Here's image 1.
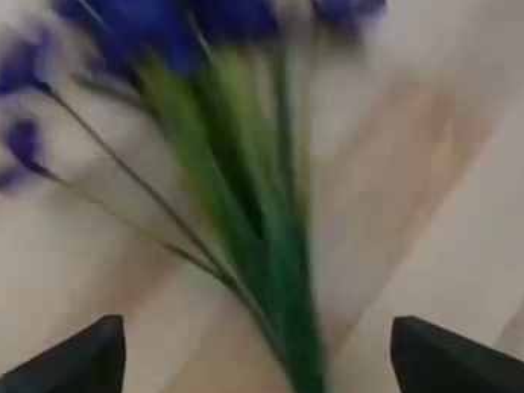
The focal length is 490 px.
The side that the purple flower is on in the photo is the right.
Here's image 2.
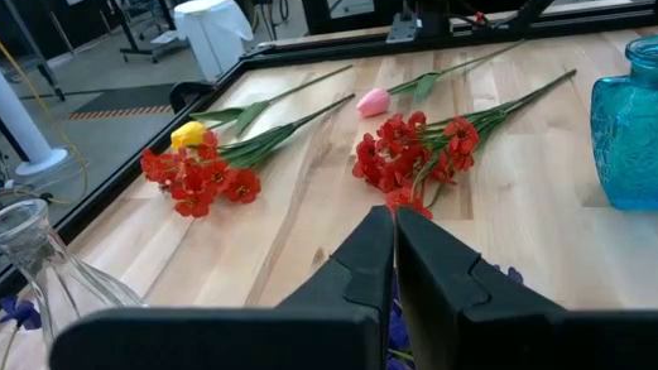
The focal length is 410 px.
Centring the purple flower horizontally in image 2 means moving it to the right.
